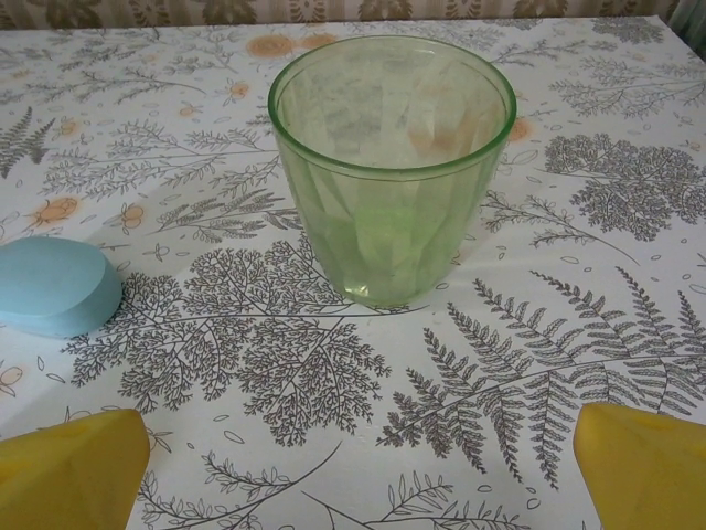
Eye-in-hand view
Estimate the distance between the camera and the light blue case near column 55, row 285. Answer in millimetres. 179 millimeters.
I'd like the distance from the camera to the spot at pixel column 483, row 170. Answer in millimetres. 133 millimeters.
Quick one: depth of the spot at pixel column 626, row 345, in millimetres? 187 millimeters.
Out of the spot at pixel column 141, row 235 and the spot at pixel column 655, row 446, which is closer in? The spot at pixel column 655, row 446.
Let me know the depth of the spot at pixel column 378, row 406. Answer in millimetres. 172 millimeters.
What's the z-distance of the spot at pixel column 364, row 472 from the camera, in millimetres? 158 millimeters.
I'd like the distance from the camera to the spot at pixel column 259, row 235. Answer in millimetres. 228 millimeters.
